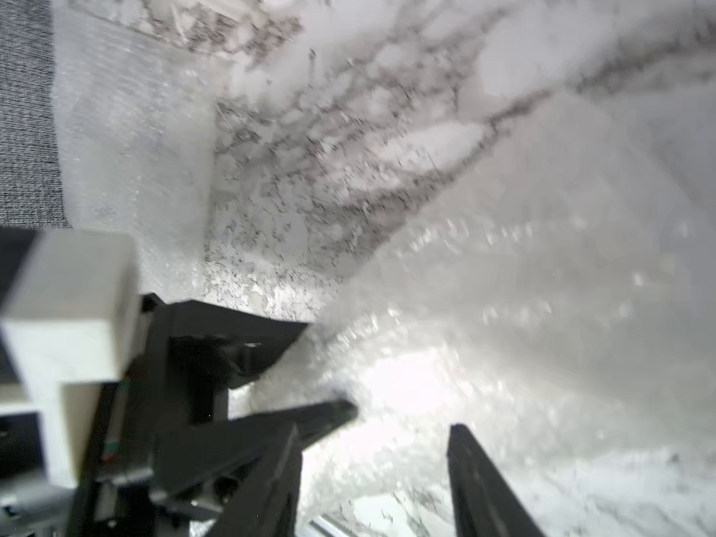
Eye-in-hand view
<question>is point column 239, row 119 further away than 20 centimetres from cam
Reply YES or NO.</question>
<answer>YES.</answer>
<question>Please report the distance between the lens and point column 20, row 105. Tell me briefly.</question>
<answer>57.9 centimetres.</answer>
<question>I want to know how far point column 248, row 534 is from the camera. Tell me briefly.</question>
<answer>Estimated at 6.4 centimetres.</answer>
